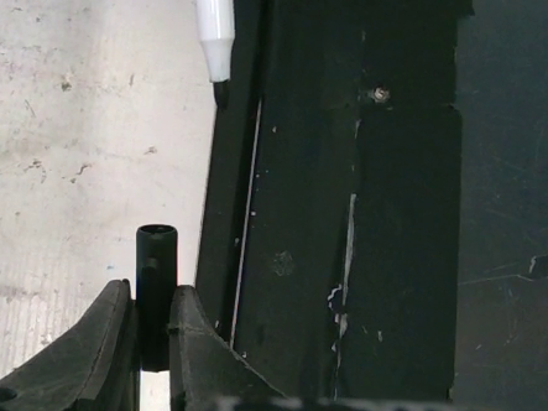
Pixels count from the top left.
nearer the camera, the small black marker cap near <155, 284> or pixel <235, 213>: The small black marker cap near <155, 284>.
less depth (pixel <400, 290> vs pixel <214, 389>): Pixel <214, 389>.
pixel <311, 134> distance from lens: 35.7 cm.
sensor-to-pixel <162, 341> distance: 9.7 cm.
